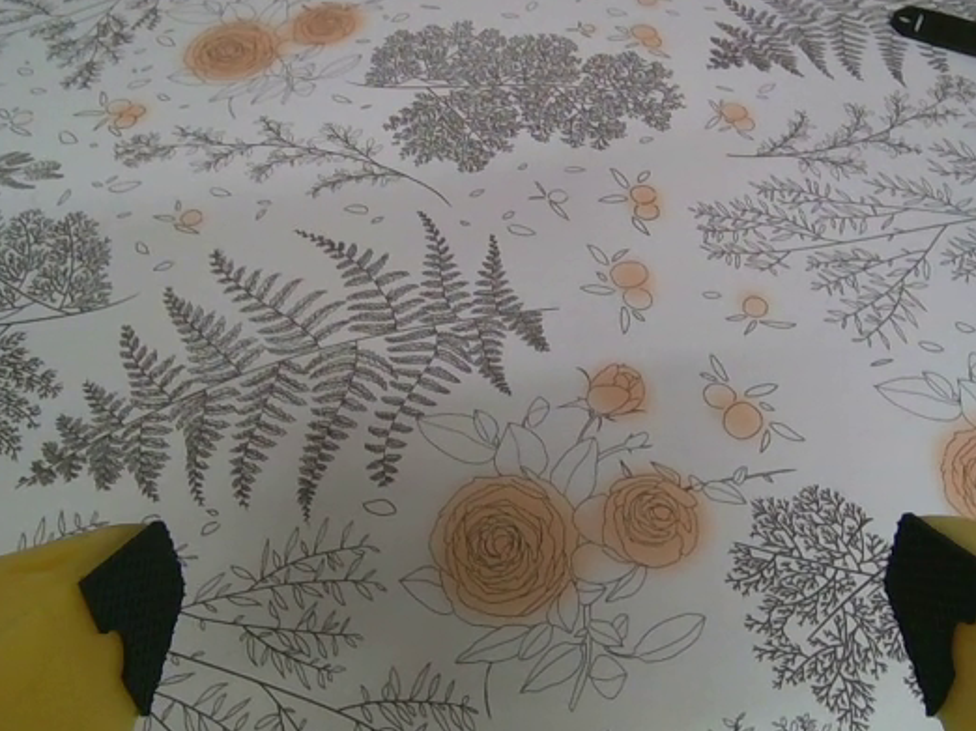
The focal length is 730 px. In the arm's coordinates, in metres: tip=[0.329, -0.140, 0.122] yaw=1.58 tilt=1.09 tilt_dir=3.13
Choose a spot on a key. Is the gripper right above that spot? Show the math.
Key: at (954, 28)
Spot straight below the gripper: (517, 684)
Offset right in the picture ≈ 0.196 m
Offset up in the picture ≈ 0.259 m
Picture right, in the arm's axes = (cos(yaw), sin(yaw)) = (cos(1.58), sin(1.58)) = (-0.009, 1.000)
Picture up, in the arm's axes = (-sin(yaw), cos(yaw)) = (-1.000, -0.009)
Move = offset right × picture right + offset up × picture up = 0.196 × (-0.009, 1.000) + 0.259 × (-1.000, -0.009) = (-0.261, 0.194) m
Goal = tip + move = (0.329, -0.140) + (-0.261, 0.194) = (0.068, 0.054) m
Length of the move = √((-0.261)² + 0.194²) = 0.325 m
Lined up (within 0.02 m)? 0.325 ≥ 0.02, so no
